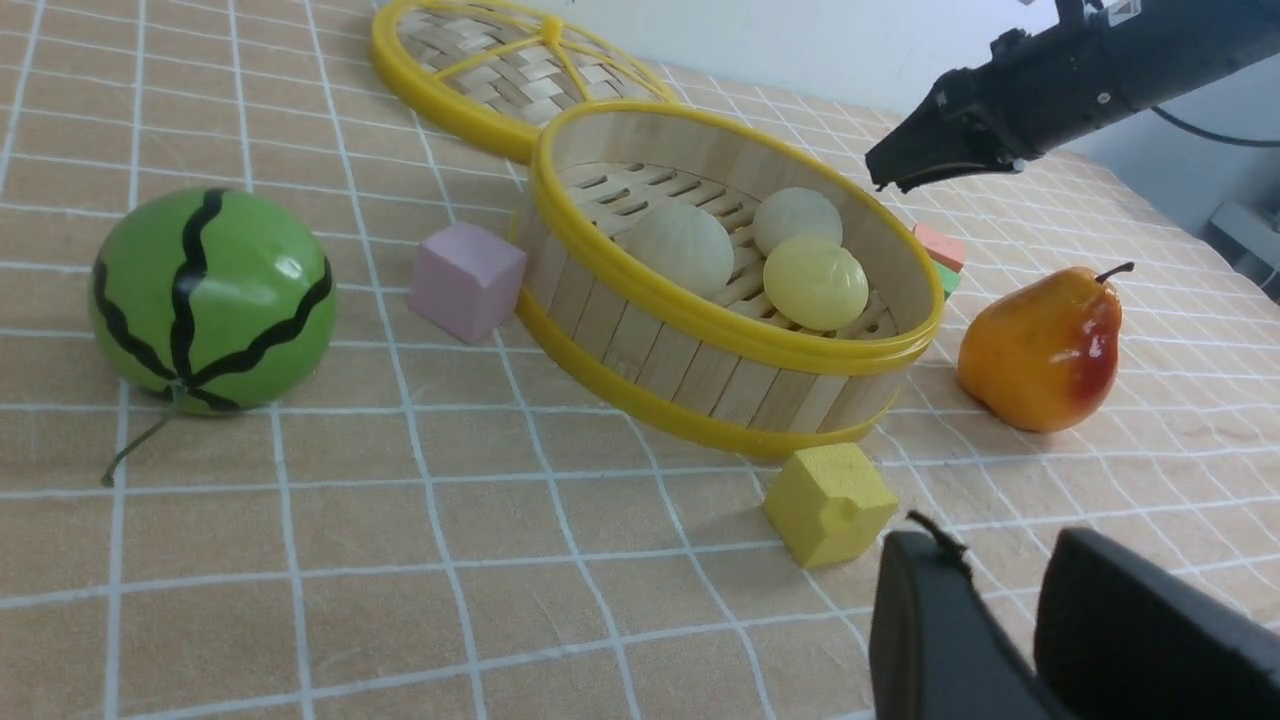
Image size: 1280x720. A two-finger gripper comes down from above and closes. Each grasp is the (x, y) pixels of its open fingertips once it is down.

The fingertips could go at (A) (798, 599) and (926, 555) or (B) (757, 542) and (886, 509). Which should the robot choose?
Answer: B

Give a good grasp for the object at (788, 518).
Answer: [[741, 513], [896, 522]]

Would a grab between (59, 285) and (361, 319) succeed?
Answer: Yes

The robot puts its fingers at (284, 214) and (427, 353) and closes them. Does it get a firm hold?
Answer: No

